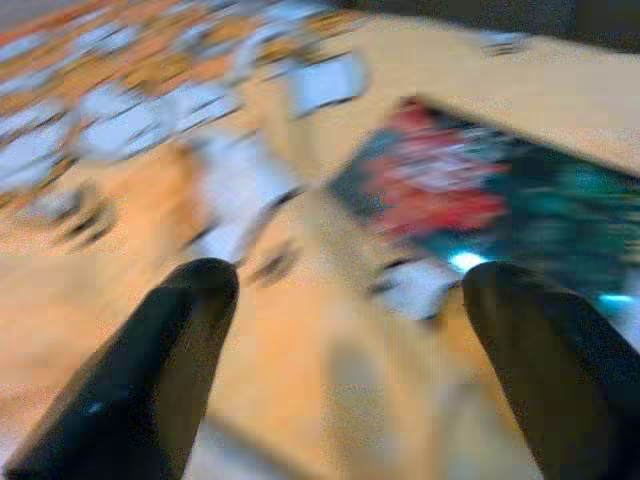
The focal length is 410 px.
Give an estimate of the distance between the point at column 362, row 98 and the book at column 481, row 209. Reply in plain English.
Best guess: 188 mm.
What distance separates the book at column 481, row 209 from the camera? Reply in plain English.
The book at column 481, row 209 sits about 284 mm away.
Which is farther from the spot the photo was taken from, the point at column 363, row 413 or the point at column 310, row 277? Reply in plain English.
Looks like the point at column 310, row 277.
